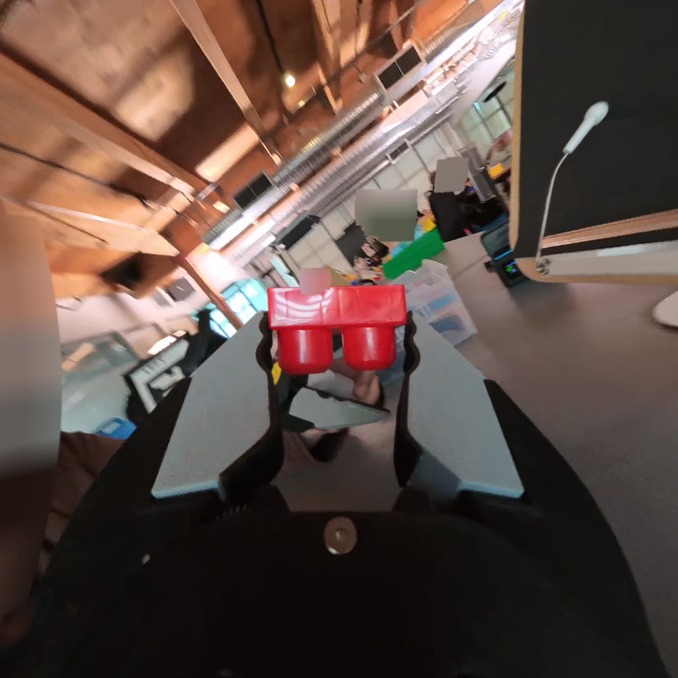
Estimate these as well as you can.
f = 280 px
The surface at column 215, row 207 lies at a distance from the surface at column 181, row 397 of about 217.6 inches.
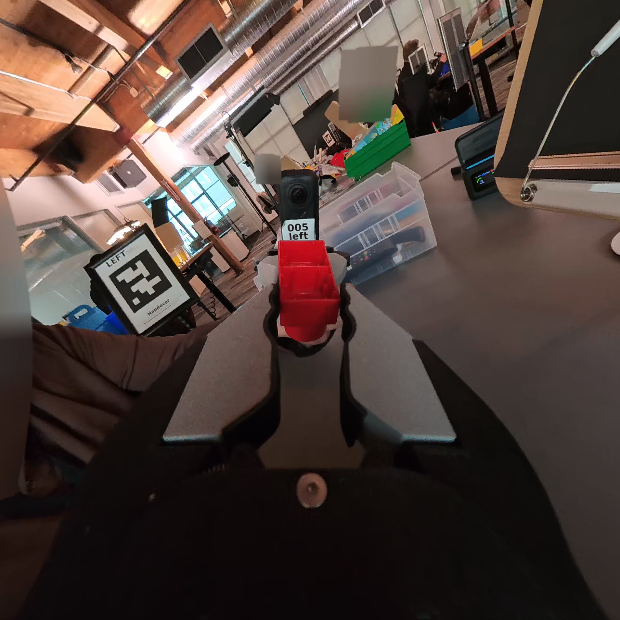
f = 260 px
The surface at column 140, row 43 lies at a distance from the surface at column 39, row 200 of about 101.0 inches.
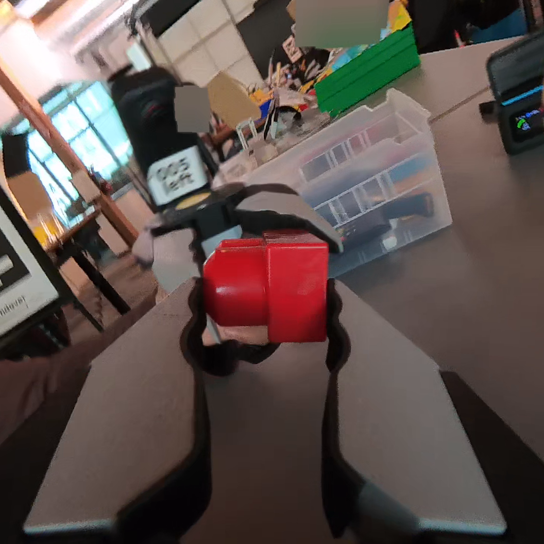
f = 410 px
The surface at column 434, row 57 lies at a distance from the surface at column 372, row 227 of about 38.3 inches.
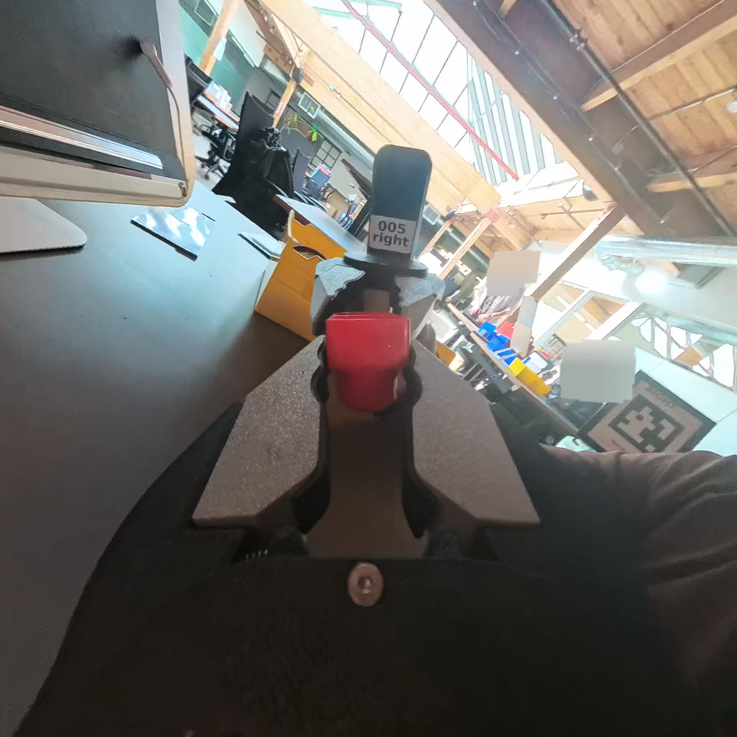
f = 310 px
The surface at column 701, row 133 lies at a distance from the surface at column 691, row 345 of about 95.3 inches.
